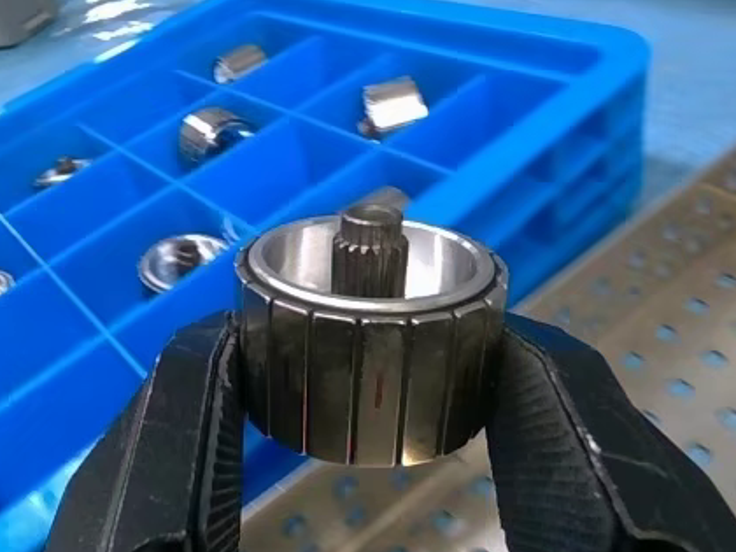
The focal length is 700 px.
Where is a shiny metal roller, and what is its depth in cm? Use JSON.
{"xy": [372, 309], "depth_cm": 7.8}
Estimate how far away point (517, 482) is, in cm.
8.1
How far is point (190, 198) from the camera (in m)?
0.256
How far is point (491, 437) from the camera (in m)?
0.092
